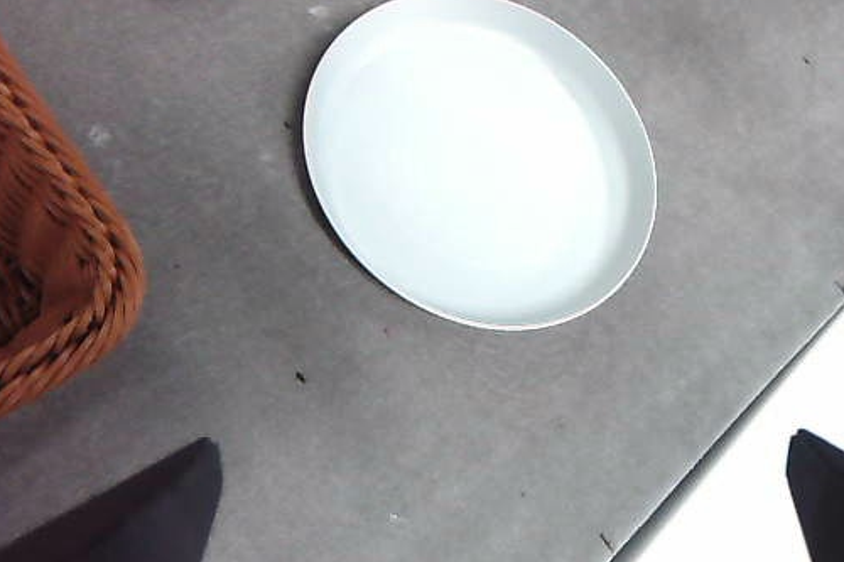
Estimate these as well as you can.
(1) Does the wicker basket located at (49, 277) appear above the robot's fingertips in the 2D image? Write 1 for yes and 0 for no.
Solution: 1
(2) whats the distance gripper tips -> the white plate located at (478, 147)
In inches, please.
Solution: 11.6
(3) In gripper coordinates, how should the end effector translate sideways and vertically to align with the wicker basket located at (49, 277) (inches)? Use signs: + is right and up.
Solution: -6.8, -1.3
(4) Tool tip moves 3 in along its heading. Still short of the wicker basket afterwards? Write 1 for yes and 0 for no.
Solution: 1
